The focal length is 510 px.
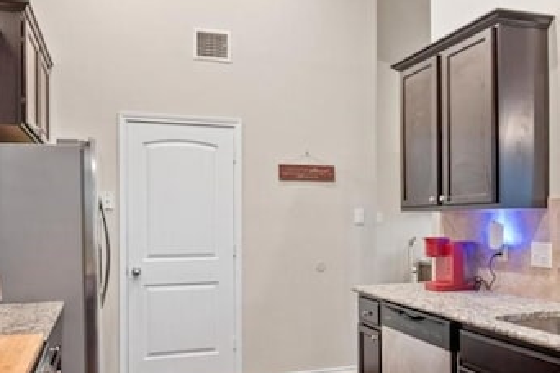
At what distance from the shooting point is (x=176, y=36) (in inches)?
159

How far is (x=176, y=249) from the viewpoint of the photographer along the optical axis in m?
3.94

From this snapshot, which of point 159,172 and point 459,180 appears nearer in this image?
point 459,180

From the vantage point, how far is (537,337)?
6.32 ft

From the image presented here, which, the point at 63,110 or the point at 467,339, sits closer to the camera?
the point at 467,339

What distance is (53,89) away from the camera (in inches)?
147

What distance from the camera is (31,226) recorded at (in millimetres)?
2708

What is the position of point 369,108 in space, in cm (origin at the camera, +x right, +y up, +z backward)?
(78, 67, -454)

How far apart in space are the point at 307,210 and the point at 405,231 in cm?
216

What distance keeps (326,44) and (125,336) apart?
9.55 feet

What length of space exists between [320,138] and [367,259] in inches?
44.8

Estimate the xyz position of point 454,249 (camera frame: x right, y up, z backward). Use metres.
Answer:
(1.04, -0.38, -3.07)

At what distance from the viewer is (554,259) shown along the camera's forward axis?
260 cm

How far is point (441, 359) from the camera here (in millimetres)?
2430

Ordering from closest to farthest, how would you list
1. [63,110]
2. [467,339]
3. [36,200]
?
[467,339] → [36,200] → [63,110]

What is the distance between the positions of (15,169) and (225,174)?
1706mm

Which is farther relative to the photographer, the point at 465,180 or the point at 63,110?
the point at 63,110

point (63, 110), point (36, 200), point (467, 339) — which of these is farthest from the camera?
point (63, 110)

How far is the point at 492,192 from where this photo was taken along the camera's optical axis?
8.45 ft

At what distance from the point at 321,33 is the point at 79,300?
2971mm

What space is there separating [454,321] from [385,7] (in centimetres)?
371

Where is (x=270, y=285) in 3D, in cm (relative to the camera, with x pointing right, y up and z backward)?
(-8, -83, -418)

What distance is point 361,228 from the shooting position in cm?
447
